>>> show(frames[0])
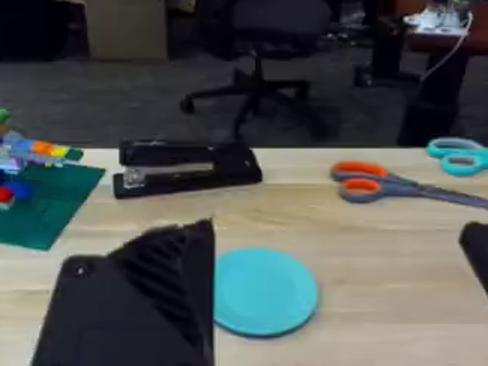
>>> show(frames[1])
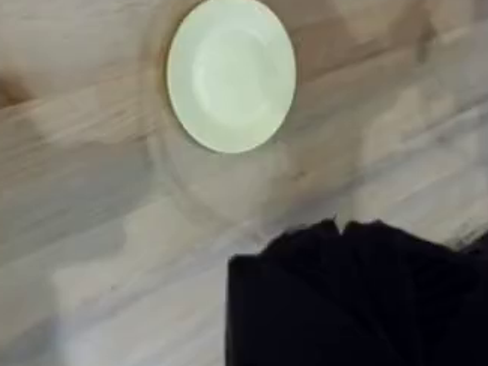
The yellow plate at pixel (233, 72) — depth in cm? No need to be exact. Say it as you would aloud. forty-one centimetres
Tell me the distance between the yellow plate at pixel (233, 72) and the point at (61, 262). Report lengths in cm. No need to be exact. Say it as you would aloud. eighteen centimetres
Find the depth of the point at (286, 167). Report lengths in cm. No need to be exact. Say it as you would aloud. forty-six centimetres
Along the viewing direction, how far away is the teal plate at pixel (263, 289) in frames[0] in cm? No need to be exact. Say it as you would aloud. fifty-three centimetres
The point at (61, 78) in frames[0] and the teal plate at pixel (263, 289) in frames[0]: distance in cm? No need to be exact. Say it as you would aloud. two hundred eighty-six centimetres
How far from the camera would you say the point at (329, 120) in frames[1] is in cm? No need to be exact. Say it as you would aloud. forty-eight centimetres
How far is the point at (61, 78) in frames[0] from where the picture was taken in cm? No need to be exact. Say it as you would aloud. three hundred nine centimetres
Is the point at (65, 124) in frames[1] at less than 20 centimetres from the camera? no
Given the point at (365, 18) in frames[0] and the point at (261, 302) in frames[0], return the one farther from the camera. the point at (365, 18) in frames[0]
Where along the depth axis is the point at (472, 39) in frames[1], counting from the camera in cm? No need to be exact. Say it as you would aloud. fifty-nine centimetres
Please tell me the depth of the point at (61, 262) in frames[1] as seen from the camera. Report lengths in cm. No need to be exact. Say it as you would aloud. thirty-five centimetres
